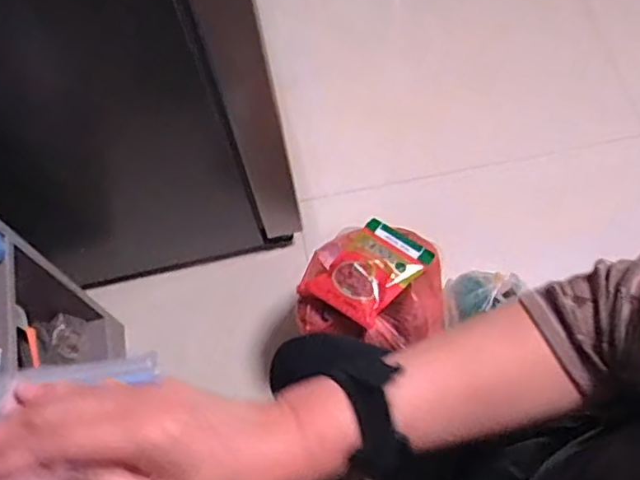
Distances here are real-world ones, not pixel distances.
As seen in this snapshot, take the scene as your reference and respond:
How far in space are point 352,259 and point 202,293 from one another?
0.441 meters

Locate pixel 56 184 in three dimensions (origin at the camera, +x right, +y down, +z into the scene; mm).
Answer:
(-451, -93, 1117)

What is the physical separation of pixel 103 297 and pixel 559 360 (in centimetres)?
103.7

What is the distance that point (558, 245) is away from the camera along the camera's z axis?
151.8cm

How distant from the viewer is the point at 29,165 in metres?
1.091

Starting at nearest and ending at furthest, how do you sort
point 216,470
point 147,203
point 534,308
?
point 216,470, point 534,308, point 147,203

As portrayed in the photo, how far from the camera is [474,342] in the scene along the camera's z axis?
0.347 meters

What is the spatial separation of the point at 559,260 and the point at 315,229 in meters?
0.675

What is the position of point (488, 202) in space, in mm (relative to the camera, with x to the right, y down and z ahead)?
(393, -88, 1429)

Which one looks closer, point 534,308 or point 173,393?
point 173,393

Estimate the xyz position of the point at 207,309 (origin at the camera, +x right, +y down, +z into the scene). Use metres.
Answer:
(-0.229, 0.143, 1.291)

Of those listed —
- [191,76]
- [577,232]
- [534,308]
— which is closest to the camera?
[534,308]

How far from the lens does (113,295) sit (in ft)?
4.015

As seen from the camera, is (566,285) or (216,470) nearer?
(216,470)

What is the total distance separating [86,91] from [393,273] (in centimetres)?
54.6

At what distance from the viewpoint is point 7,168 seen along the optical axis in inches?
42.78

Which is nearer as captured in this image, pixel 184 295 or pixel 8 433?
pixel 8 433

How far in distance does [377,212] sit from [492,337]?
3.502 feet

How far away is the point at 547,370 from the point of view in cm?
33.7

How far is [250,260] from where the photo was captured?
4.173 feet

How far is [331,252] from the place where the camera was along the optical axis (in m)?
0.979

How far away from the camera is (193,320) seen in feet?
4.222

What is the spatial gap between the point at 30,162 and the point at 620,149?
3.863 feet
